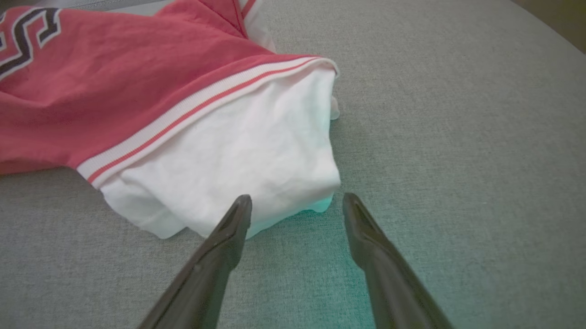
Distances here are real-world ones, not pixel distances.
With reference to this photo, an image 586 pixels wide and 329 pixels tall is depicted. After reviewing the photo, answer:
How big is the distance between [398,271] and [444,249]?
79mm

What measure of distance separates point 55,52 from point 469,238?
0.838 ft

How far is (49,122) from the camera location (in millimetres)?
118

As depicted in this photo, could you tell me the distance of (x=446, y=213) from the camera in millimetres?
133

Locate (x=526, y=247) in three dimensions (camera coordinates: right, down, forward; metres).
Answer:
(0.132, 0.037, 0.121)

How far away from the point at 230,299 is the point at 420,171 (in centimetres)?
13.8

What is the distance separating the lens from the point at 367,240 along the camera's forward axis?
0.260 feet

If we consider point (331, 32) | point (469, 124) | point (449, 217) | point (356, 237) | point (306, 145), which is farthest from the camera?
point (331, 32)

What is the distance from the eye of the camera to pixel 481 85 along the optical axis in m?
0.181

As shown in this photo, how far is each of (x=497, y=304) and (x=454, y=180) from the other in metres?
0.071

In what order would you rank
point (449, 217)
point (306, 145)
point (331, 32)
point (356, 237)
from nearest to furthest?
point (356, 237), point (306, 145), point (449, 217), point (331, 32)

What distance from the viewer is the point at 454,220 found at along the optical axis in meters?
0.131

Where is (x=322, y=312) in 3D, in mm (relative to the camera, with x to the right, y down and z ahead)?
(15, 68, 118)

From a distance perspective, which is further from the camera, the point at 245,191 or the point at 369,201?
the point at 369,201

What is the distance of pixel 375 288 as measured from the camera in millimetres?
71

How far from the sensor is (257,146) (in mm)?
114

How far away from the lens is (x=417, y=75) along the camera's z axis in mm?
187

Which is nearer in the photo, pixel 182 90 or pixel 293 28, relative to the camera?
pixel 182 90

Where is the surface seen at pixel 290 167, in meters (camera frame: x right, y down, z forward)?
(-0.001, -0.007, 0.105)

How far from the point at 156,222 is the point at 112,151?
47mm

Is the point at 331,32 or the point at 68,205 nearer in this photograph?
the point at 68,205

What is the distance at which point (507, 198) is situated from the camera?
0.135 m

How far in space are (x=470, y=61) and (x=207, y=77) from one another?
227 mm
